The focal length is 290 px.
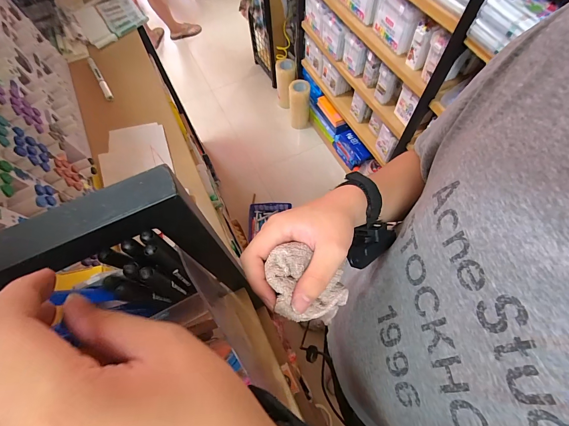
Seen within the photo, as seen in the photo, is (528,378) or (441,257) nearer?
(528,378)

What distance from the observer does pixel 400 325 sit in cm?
28.6

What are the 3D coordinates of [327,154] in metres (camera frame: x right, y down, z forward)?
(0.267, -0.364, 1.787)

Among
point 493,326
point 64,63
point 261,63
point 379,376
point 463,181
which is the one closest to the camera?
point 493,326

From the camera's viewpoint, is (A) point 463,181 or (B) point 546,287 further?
(A) point 463,181

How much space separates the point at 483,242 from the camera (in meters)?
0.212

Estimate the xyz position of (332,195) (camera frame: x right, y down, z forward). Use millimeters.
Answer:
(52, -19, 308)

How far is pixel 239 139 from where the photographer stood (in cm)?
185.8

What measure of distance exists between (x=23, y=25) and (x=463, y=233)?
75.3cm

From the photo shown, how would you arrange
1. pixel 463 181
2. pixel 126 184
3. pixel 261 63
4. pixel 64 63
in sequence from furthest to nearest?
1. pixel 261 63
2. pixel 64 63
3. pixel 463 181
4. pixel 126 184

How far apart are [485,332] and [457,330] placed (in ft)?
0.079

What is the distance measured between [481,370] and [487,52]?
81.0 centimetres

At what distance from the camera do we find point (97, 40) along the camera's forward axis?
25.05 inches

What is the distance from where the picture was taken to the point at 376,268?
13.94 inches

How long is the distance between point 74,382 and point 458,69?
1.164 m

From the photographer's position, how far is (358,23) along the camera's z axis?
1.146 m

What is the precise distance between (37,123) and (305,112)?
1.644 metres

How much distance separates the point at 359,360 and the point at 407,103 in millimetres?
1041

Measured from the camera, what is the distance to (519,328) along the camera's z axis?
18.2cm

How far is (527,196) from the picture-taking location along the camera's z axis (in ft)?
0.629

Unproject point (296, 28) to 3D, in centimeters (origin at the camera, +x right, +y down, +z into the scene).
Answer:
(6.7, -103.8, 160.9)

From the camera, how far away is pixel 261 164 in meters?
1.798

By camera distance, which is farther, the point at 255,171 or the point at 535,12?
the point at 255,171
